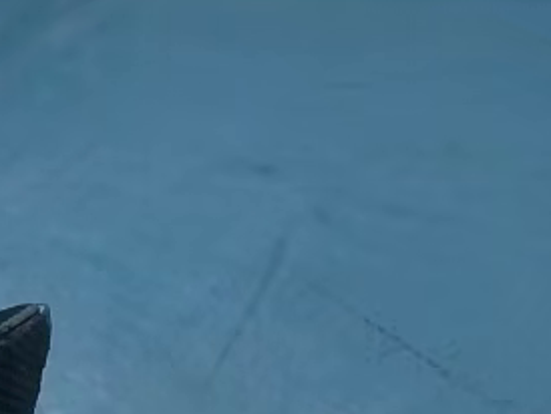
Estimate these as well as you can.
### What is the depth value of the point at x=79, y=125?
39.6 cm

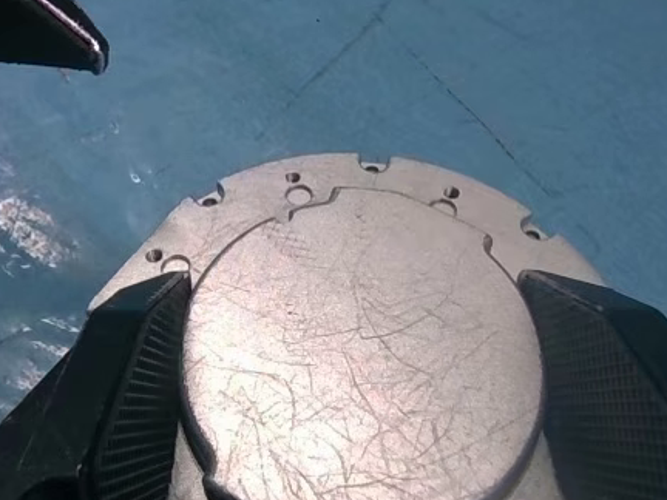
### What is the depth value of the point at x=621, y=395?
7.8 cm

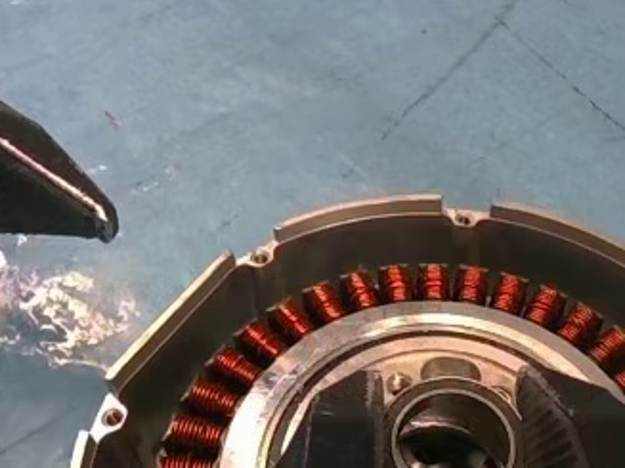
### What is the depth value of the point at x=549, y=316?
11.3 cm

